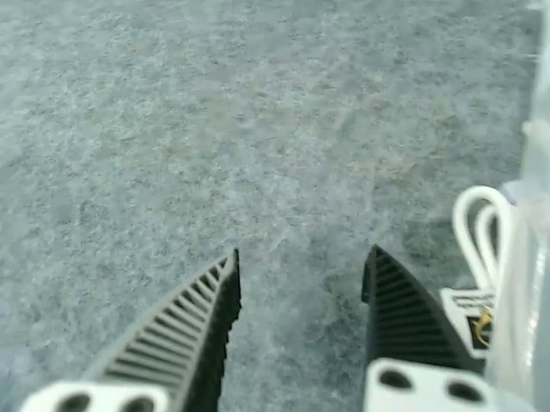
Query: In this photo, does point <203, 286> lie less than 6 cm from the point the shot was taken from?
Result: no
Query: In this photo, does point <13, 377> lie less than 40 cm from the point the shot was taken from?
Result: yes
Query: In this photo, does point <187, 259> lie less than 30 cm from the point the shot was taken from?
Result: yes
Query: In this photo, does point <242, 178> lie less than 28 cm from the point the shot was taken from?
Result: yes
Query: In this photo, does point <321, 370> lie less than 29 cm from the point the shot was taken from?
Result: yes
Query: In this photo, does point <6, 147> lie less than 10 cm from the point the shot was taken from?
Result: no
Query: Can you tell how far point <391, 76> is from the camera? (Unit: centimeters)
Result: 21.5 cm
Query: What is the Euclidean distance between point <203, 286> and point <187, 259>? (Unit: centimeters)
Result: 9.1 cm
